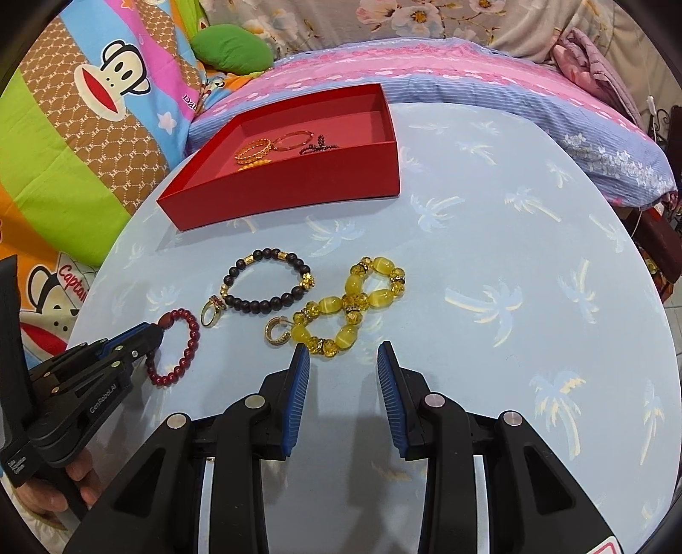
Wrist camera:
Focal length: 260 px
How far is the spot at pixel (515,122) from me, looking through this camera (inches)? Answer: It's about 10.7 inches away.
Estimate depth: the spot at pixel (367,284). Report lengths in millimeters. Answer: It's roughly 167 millimeters from the lens.
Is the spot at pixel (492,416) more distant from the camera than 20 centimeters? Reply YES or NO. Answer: NO
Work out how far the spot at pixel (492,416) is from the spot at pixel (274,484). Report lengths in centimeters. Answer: Looks like 12.0 centimeters.
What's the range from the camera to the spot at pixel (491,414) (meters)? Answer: Looks like 0.108 meters.
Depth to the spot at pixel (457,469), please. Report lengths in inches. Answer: Roughly 1.9 inches from the viewpoint.
